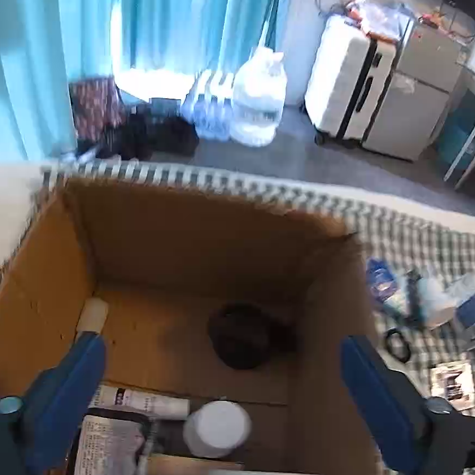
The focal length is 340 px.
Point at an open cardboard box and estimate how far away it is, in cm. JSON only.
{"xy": [61, 254], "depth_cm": 23.6}
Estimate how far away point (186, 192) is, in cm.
22.5
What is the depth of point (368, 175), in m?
1.609
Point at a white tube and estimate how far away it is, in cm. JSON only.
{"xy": [92, 312], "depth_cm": 29.1}
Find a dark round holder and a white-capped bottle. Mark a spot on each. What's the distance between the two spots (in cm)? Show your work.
Dark round holder: at (240, 336), depth ≈ 28.5 cm
White-capped bottle: at (217, 427), depth ≈ 18.2 cm
Gap across the image ≈ 3.5 cm
Depth gap = 28.5 - 18.2 = 10.3 cm
Distance = √(gap across the image² + depth gap²) = √(3.5² + 10.3²) = 10.9 cm
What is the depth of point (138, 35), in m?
1.641
